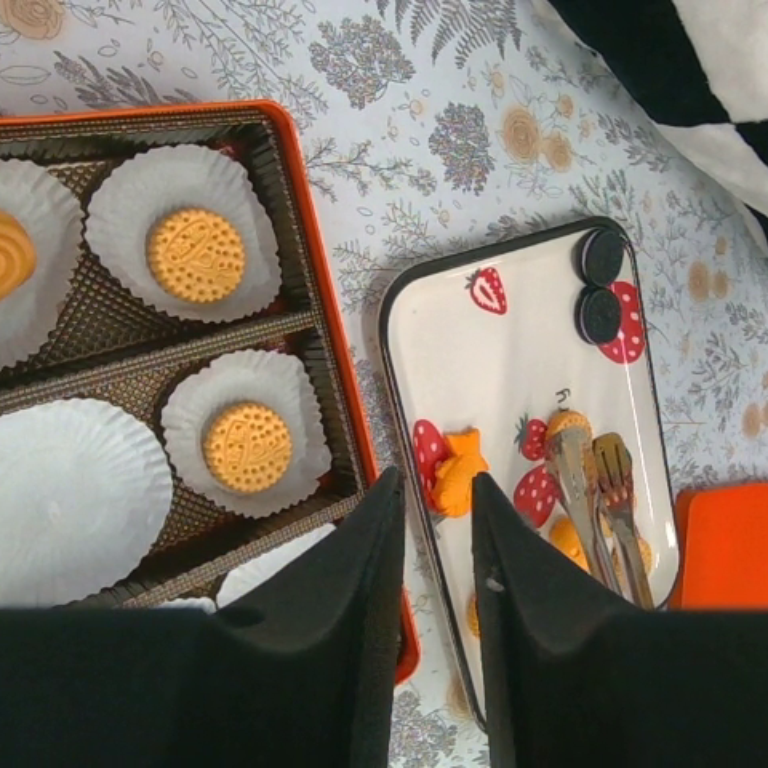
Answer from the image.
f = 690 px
### From the middle of the image, which direction, right or left, should a sideways sweep go so that it reaches the border having never met the round golden cookie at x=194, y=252?
Right.

### If the image centre were the origin and the x-axis pointed left, would the round golden cookie's x value be negative or positive?
Positive.

